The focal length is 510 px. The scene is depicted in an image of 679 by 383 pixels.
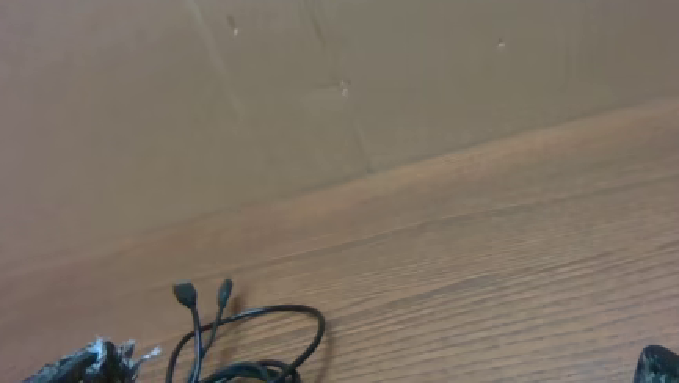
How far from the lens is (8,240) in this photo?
866 millimetres

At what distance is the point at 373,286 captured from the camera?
443mm

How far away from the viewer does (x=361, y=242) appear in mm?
517

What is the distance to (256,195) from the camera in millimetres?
720

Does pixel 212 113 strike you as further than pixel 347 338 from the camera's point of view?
Yes

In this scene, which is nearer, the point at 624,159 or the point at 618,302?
the point at 618,302

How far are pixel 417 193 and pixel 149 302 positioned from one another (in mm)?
320

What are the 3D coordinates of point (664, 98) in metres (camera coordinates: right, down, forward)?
(0.362, -0.104, 0.532)

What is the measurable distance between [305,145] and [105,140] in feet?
0.934

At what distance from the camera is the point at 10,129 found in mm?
758

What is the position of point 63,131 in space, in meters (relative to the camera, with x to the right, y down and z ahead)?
(-0.380, -0.084, 0.740)

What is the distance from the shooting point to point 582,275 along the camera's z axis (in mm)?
352

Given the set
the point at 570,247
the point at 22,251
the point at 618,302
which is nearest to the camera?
the point at 618,302

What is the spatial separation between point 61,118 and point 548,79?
2.101 feet

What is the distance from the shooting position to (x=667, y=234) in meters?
0.352

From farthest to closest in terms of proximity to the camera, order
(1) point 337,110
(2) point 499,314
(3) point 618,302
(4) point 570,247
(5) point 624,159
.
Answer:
(1) point 337,110, (5) point 624,159, (4) point 570,247, (2) point 499,314, (3) point 618,302

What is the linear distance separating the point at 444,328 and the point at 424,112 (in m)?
0.316

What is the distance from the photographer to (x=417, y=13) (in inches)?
22.00

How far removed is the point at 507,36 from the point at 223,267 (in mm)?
409

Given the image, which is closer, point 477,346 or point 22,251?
point 477,346

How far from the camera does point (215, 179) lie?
72.4 cm

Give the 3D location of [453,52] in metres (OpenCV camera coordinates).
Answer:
(0.132, -0.159, 0.570)

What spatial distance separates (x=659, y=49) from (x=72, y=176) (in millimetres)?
787
